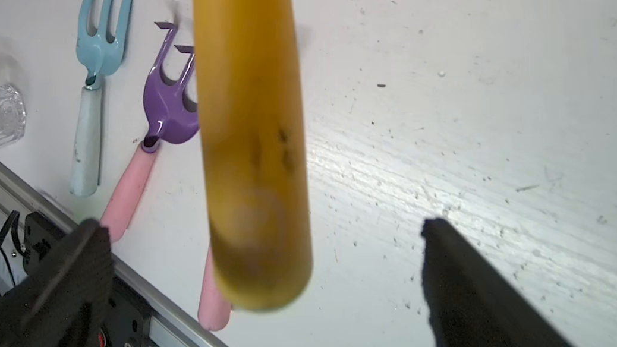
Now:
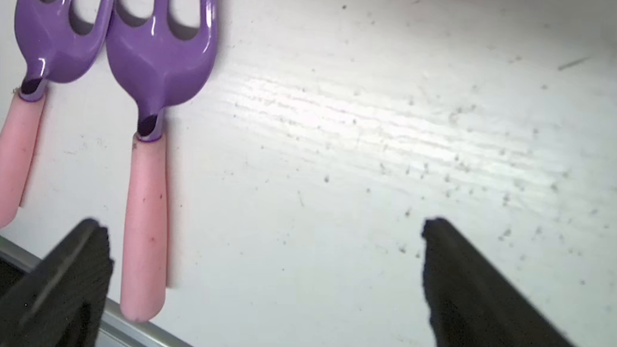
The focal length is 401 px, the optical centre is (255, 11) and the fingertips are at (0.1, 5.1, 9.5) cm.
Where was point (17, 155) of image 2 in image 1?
[134, 190]
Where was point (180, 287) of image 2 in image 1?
[241, 311]
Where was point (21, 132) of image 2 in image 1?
[139, 173]
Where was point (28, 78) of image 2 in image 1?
[149, 135]
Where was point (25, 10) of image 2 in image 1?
[151, 87]
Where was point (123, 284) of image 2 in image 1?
[202, 300]
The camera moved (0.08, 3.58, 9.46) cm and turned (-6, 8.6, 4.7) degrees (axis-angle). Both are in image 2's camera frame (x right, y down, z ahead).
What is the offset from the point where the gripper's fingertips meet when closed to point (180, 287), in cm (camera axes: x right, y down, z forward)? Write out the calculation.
Match in image 1: (241, 311)
Lens distortion: small, but non-square pixels can throw off triangulation
Depth ≈ 23.6 cm
Right of the camera ≈ -4.4 cm
Down from the camera ≈ 15.2 cm
Offset = (right, down, depth) - fingertips = (-4.4, 15.2, 23.6) - (0.1, 5.1, 9.5) = (-4.5, 10.1, 14.1) cm
Between the fingers? no
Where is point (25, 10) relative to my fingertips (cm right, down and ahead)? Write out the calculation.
Match in image 1: (151, 87)
Lens distortion: small
Without the rotation = (151, 87) rotated by (6, -8.6, -4.7) degrees = (91, 58)
Disparity in x = 91 - 25 = 66 px
Pixels from centre = 91 - 255 = -164 px
Depth = (focal length · move right - pixels from centre · move ahead) / disparity = (401 · 0.08 - (-164) · 9.46) / 66 = (32.08 - (-1551.44)) / 66 = 1583.52 / 66 = 24.0 cm
Right of the camera = (x - centre x) · depth / focal length = (25 - 255) · 24.0 / 401 = -13.8 cm
Down from the camera = (y - centre y) · depth / focal length = (10 - 11) · 24.0 / 401 = -0.1 cm
Offset = (right, down, depth) - fingertips = (-13.8, -0.1, 24.0) - (0.1, 5.1, 9.5) = (-13.9, -5.2, 14.5) cm
Between the fingers? no
